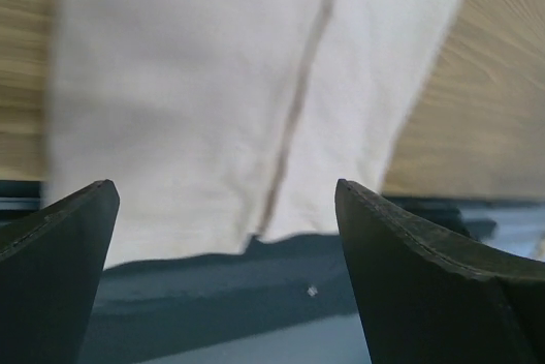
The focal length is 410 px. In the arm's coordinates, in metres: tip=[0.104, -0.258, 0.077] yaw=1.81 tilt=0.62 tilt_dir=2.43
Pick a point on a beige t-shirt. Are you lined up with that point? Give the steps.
Beige t-shirt: pixel (209, 79)
Where the gripper would land if lowered straight down: (158, 116)
Error right in the picture ≈ 0.028 m
Error up in the picture ≈ 0.015 m
Picture right, in the arm's axes = (cos(yaw), sin(yaw)) = (cos(1.81), sin(1.81)) = (-0.237, 0.972)
Picture up, in the arm's axes = (-sin(yaw), cos(yaw)) = (-0.972, -0.237)
Move = error right × picture right + error up × picture up = 0.028 × (-0.237, 0.972) + 0.015 × (-0.972, -0.237) = (-0.021, 0.024) m
New position = tip + move = (0.104, -0.258) + (-0.021, 0.024) = (0.083, -0.234) m
Distance to move = √((-0.021)² + 0.024²) = 0.032 m
Lined up (within 0.02 m)? 0.032 ≥ 0.02, so no
